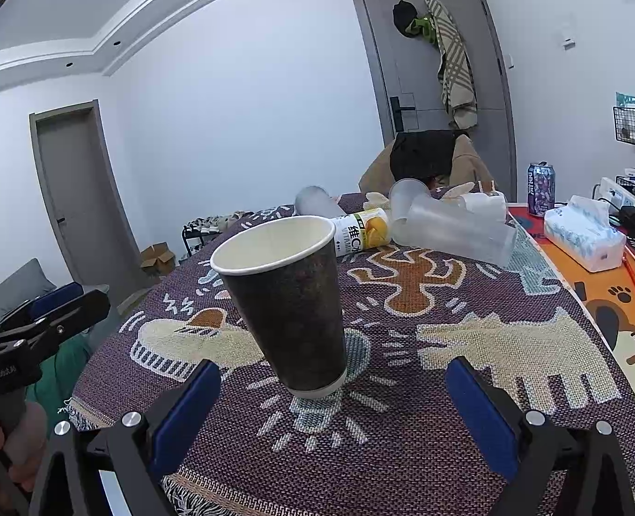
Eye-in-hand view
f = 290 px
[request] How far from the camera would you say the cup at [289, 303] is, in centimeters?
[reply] It's 17.0 cm away.
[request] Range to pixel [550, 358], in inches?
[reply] 7.0 in or so.
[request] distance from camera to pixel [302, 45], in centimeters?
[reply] Looks like 153.4 cm.
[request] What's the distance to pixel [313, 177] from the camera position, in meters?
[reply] Its depth is about 1.942 m.
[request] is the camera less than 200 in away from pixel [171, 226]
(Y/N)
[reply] Y
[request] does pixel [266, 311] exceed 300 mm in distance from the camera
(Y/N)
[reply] N
